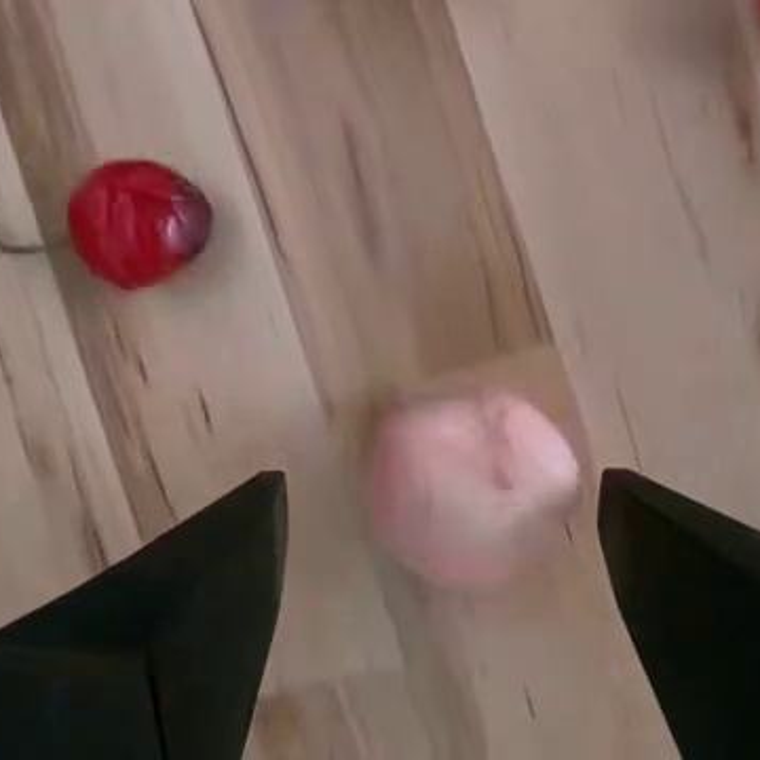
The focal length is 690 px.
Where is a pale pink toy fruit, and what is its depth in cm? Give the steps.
Pixel: (473, 484)
Opposite edges: (371, 507), (580, 478)
Size in pixels = sqrt((580 - 371)^2 + (507 - 478)^2) = 211 px
True size ≈ 3.3 cm
Depth = focal length * true size / size in pixels = 690 * 3.3 / 211 = 10.8 cm
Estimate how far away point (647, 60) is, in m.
0.115
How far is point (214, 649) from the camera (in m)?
0.074
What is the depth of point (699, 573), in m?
0.076
